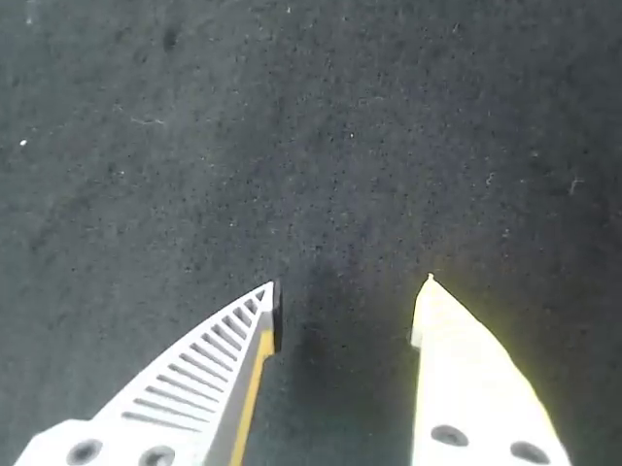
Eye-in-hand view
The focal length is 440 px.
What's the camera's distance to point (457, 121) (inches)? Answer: It's 5.6 inches away.
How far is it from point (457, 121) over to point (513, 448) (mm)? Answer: Estimated: 99 millimeters.
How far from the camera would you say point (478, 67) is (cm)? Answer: I'd estimate 14.3 centimeters.
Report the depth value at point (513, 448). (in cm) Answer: It's roughly 7.2 centimeters from the lens.
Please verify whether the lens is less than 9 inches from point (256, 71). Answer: Yes
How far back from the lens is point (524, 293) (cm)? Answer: Roughly 13.3 centimeters.
